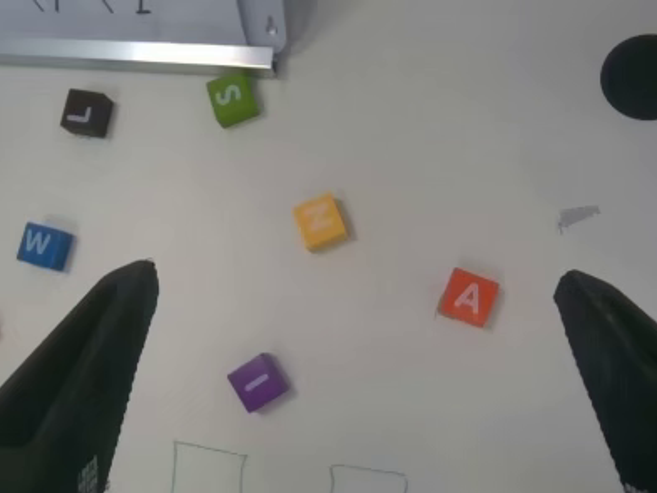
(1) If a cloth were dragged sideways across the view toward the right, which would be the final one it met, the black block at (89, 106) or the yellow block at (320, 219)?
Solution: the yellow block
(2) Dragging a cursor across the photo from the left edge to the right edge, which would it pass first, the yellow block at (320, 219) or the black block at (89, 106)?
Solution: the black block
